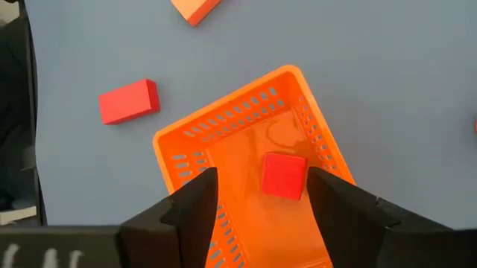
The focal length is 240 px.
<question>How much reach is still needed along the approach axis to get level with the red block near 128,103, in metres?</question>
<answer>0.129 m</answer>
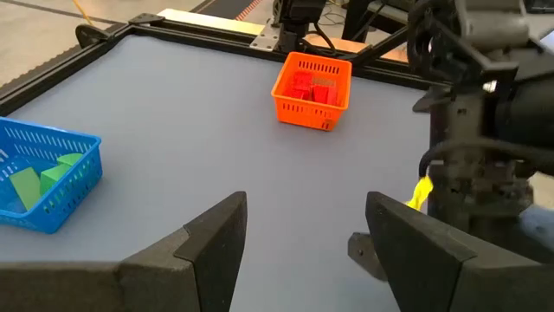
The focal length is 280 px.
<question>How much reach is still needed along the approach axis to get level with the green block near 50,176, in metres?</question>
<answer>0.179 m</answer>
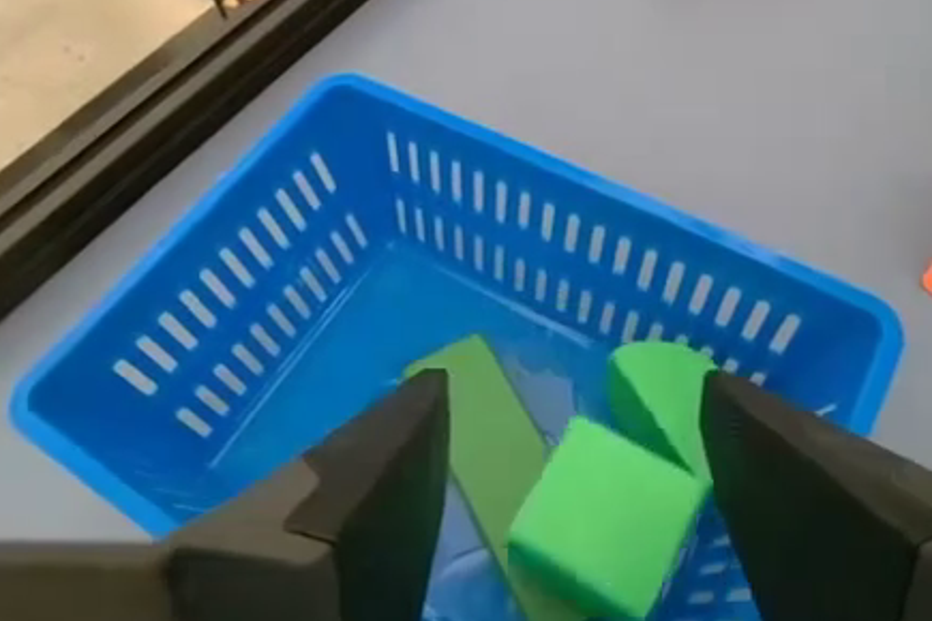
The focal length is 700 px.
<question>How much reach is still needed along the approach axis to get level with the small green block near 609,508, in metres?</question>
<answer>0.021 m</answer>
